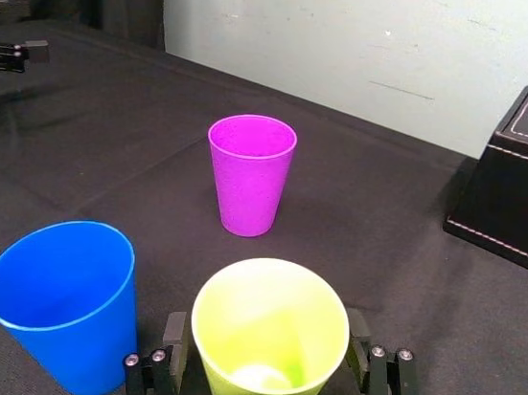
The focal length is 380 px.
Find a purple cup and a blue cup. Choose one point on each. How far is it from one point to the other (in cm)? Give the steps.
Purple cup: at (251, 172), depth ≈ 25.6 cm
Blue cup: at (65, 302), depth ≈ 21.7 cm
Offset in the image plane ≈ 13.4 cm
Depth offset = 25.6 - 21.7 = 3.9 cm
Straight-line distance = √(offset in the image plane² + depth offset²) = √(13.4² + 3.9²) = 14.0 cm
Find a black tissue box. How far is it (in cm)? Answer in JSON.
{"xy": [505, 187], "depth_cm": 27.2}
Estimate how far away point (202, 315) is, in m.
0.164
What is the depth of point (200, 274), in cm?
27.5
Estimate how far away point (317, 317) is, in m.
0.174
